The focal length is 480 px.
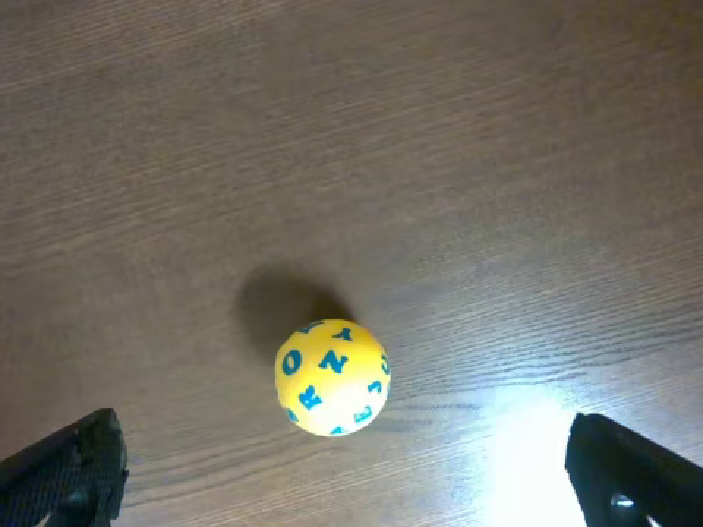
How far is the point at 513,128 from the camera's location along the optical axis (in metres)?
0.299

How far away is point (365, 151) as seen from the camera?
0.294 m

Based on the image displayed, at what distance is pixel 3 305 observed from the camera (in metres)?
0.290

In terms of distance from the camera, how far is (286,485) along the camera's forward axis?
12.51 inches

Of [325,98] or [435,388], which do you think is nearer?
[325,98]

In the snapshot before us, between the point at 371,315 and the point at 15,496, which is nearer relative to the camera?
the point at 15,496

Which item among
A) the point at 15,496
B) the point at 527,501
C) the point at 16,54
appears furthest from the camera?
the point at 527,501

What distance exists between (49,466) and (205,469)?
0.268 meters

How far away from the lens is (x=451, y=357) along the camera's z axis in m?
0.315

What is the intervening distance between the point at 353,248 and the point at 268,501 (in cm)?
18.0

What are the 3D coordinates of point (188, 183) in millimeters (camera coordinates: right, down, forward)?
(-100, -49, 289)

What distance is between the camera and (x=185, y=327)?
0.300 metres

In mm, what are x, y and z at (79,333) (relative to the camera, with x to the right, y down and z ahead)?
(-170, 44, 296)

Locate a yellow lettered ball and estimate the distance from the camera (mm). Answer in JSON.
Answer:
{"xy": [333, 376], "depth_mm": 246}

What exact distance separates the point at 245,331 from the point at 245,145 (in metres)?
0.116

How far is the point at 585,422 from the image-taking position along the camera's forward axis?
0.091 m

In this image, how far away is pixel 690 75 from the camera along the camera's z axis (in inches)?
11.92

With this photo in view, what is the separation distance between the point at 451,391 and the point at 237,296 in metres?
0.154
